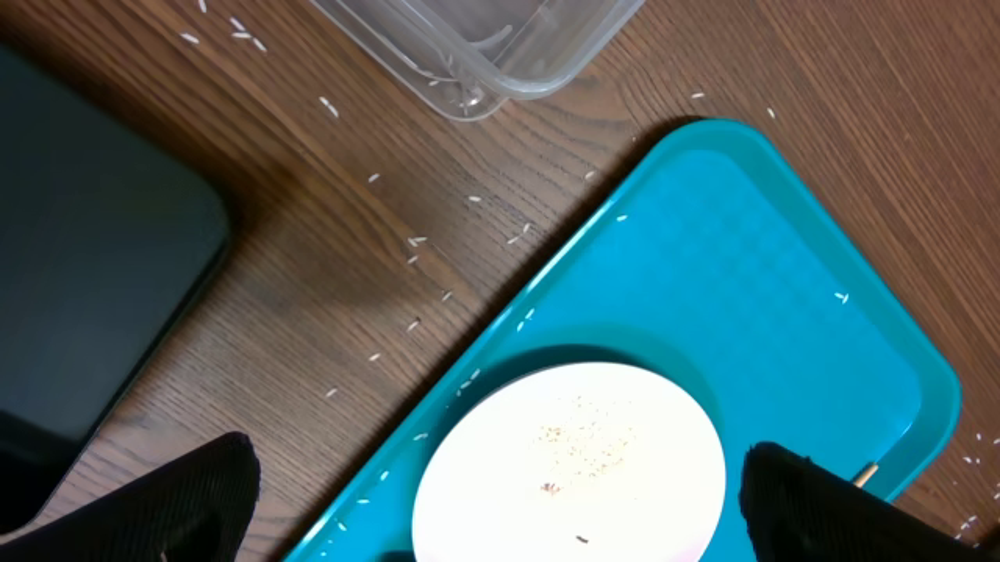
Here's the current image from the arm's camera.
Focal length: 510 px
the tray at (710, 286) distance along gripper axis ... 7.7 inches
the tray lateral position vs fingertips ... right: 4.8 inches
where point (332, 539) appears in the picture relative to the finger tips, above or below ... below
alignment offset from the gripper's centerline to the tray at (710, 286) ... right: 4.8 inches / down: 2.4 inches
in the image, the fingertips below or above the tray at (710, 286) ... below
